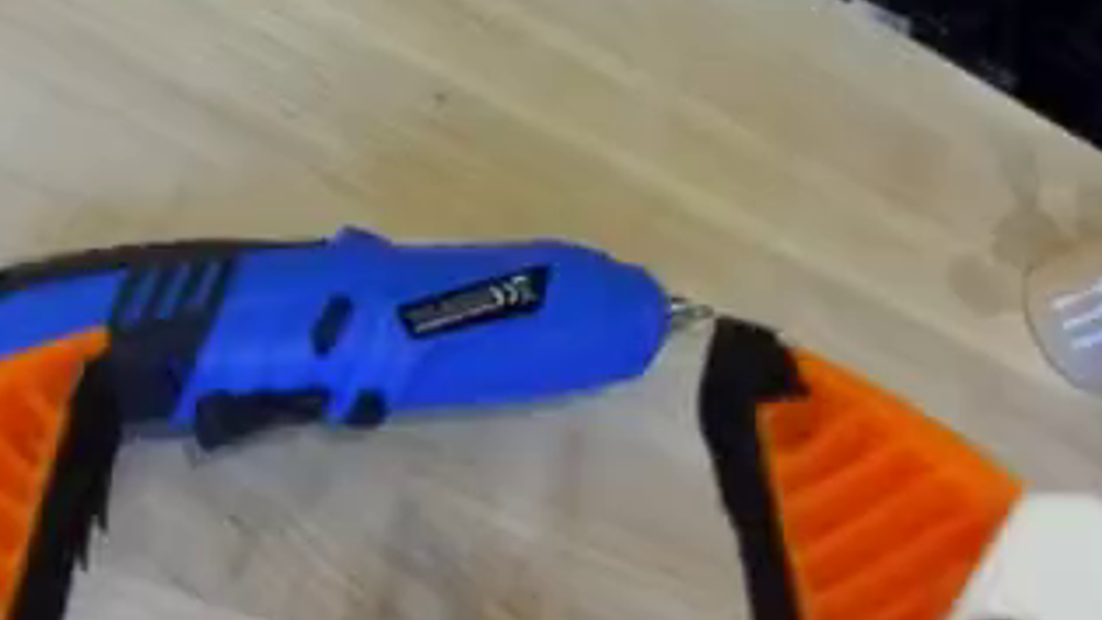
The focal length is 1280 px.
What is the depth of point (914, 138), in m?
0.520
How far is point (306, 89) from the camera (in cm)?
39.5
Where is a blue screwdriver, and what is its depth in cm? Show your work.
Pixel: (351, 331)
Endpoints: (324, 240), (338, 422)
Size in the image = sqrt((338 - 324)^2 + (422 - 240)^2) = 183 px
True size: about 4.7 cm
Depth = focal length * true size / size in the image = 1280 * 4.7 / 183 = 32.9 cm
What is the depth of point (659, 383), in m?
0.419
